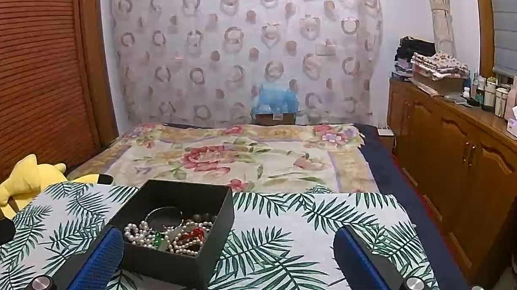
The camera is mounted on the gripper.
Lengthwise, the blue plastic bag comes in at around 0.35 m.
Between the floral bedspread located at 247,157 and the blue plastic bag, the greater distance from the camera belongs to the blue plastic bag.
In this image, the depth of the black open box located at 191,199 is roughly 0.36 m.
